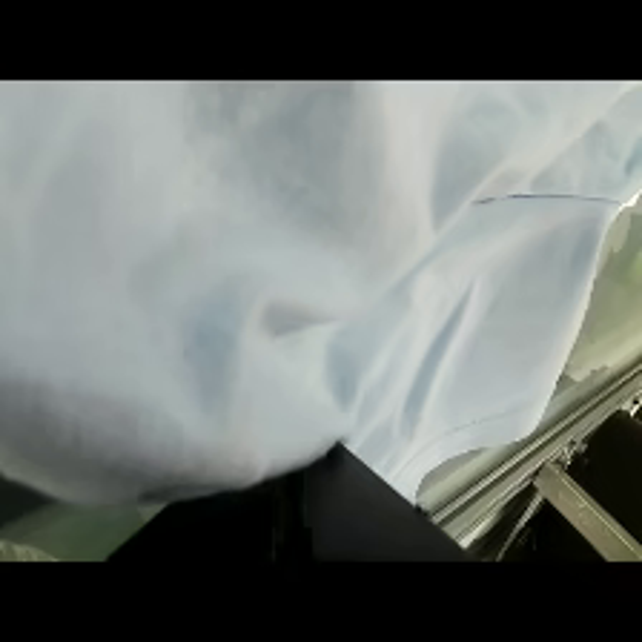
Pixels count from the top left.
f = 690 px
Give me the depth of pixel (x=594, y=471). 0.500m
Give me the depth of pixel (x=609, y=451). 0.503m
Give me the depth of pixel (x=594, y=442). 0.505m
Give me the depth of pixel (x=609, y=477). 0.496m
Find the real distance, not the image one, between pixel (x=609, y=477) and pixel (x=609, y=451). 0.019m
